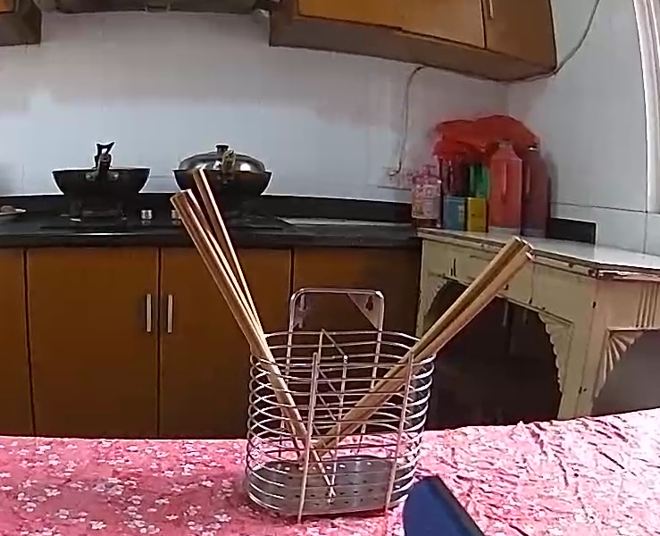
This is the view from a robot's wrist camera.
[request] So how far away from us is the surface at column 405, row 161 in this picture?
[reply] 2.25 metres
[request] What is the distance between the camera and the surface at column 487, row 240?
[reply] 1.30 metres
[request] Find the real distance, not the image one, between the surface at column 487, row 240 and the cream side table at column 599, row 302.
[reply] 0.40 metres
